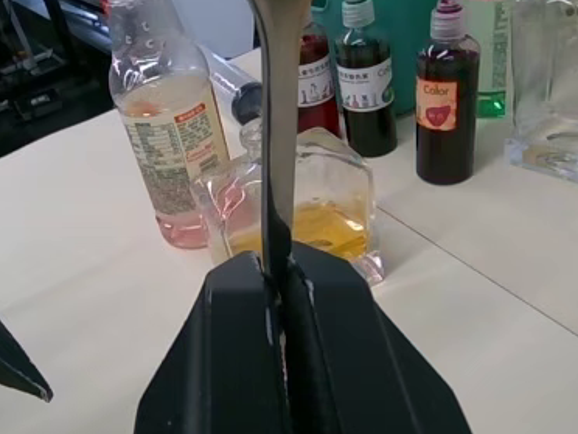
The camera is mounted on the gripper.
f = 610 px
What distance separates point [561, 245] from the camera, in millimeters? About 382 mm
Is the camera closer to point [132, 316] than to point [306, 321]? True or false? False
Judging from the image, how far is point [221, 285] from point [372, 327], in millimeters? About 19 mm
How far away does point [331, 165] sit from the point where this was shot, in millimeters? About 338 mm
By how much does the camera's distance to point [449, 72] exceed its distance to point [221, 285], in millimeters? About 325 mm
How much is the distance from point [132, 316] to point [561, 245], in millimeters? About 263 mm
Please tell me the depth of point [372, 327] as seen from the camera. In millimeters, please. About 73 mm
